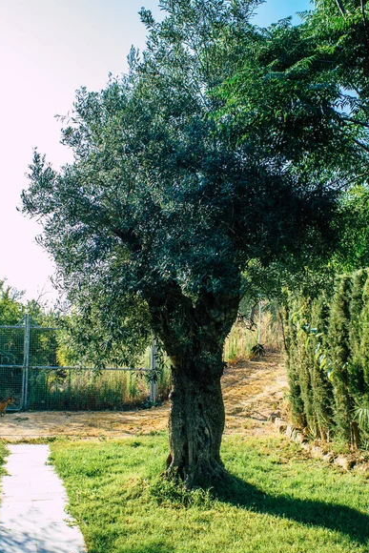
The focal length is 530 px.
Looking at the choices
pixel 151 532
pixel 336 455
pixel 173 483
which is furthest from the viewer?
pixel 336 455

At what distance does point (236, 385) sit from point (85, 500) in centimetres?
839

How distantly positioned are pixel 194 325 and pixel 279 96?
2.51 m

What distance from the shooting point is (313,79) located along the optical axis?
6094 millimetres

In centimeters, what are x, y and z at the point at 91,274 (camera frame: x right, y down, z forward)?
(-93, -2, 528)

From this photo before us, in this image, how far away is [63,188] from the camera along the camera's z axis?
530 centimetres

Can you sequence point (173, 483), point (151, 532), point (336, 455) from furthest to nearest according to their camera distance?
point (336, 455) → point (173, 483) → point (151, 532)

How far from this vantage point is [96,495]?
19.1ft

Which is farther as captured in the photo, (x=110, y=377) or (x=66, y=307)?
(x=110, y=377)

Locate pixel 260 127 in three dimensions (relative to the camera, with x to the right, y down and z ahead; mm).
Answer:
(768, -1502, 5340)

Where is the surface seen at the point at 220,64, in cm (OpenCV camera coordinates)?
(40, -234, 584)

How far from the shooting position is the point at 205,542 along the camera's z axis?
4.48 meters

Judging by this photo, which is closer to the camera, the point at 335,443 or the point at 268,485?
the point at 268,485

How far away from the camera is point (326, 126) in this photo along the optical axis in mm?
5803

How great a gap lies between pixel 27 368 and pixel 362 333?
28.1 feet

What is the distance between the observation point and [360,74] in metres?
8.45

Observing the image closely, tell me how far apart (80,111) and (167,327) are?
2506 mm

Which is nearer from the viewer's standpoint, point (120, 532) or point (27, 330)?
point (120, 532)

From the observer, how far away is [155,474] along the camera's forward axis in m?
6.20

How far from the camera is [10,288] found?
47.9 ft

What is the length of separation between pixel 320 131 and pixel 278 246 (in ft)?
5.45

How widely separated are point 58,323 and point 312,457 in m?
4.27

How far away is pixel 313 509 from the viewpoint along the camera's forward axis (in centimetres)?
532
